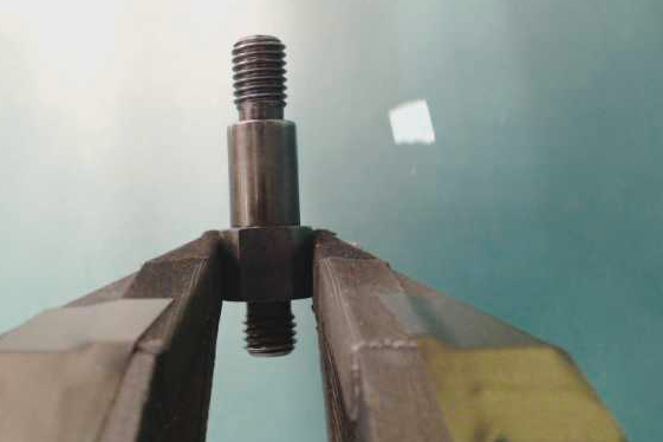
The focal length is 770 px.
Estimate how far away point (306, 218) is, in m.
0.224
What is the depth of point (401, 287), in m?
0.110
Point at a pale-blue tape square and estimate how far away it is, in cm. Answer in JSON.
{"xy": [411, 121], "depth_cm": 22.8}
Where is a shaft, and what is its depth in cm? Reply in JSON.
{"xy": [264, 192], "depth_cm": 15.6}
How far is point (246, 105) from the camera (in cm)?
15.8
